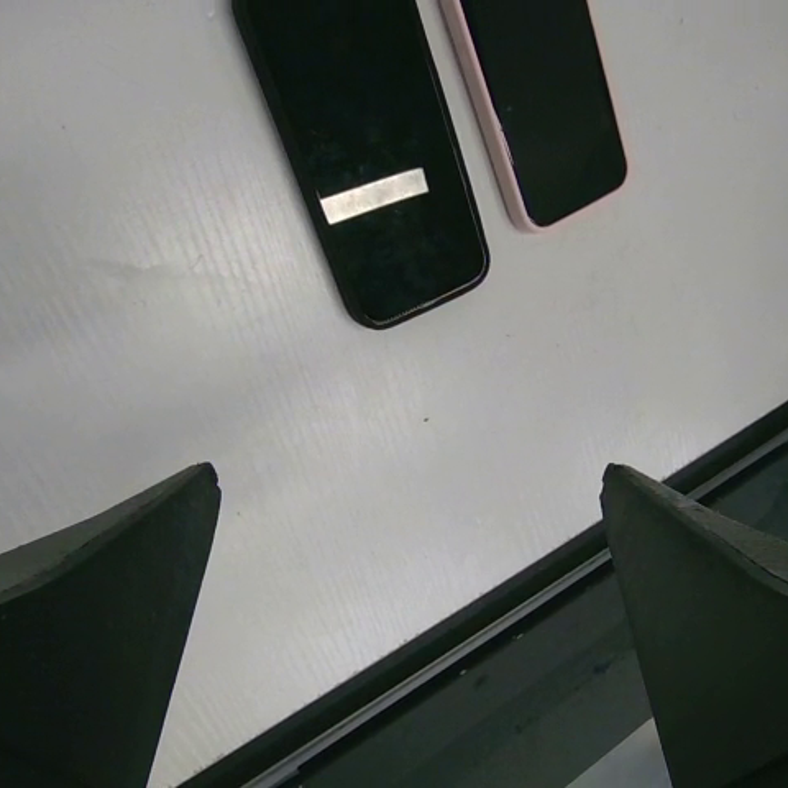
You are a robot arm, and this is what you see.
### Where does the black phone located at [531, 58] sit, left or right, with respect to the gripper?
right

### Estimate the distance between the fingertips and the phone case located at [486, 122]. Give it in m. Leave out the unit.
0.214

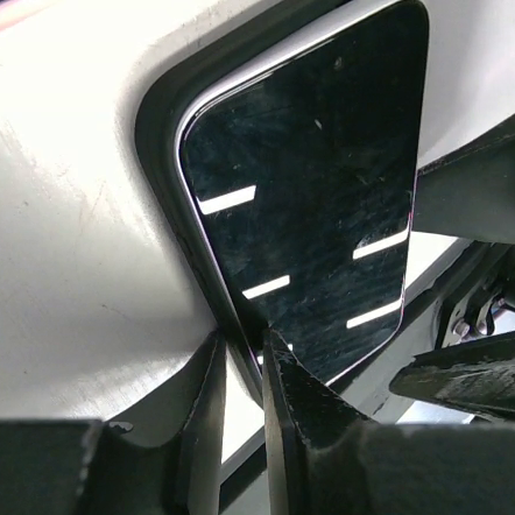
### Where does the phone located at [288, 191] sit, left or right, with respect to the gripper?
right

